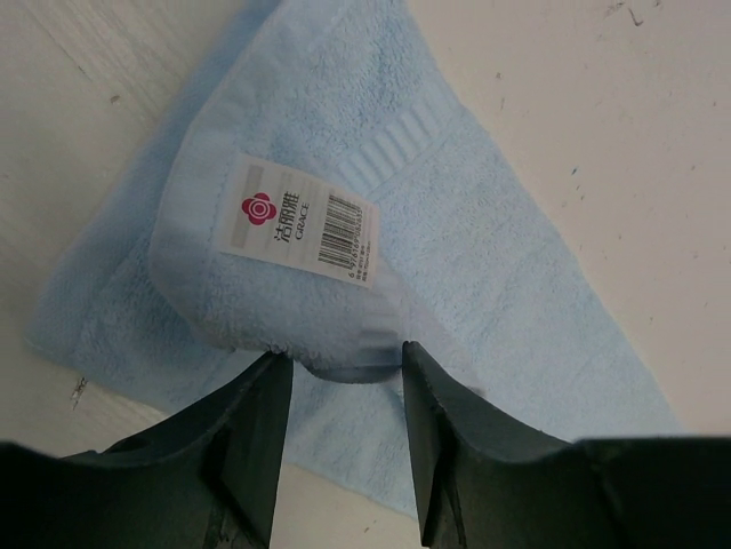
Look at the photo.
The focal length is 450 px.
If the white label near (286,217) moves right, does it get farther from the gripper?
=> No.
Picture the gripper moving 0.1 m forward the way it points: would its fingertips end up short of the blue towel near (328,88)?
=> No.
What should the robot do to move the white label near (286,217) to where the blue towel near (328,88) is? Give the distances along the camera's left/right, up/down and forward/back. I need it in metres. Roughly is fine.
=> Right 0.01 m, up 0.05 m and forward 0.03 m.
